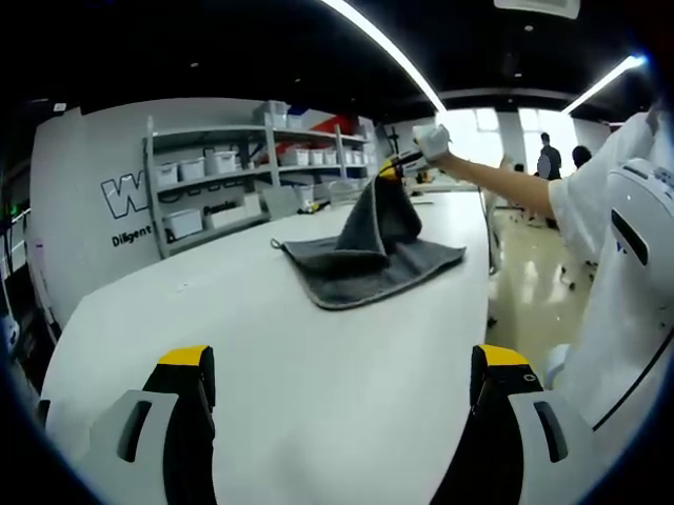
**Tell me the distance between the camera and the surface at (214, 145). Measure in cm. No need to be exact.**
237

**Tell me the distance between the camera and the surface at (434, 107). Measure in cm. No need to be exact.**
453

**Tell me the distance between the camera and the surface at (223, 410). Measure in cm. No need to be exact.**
14

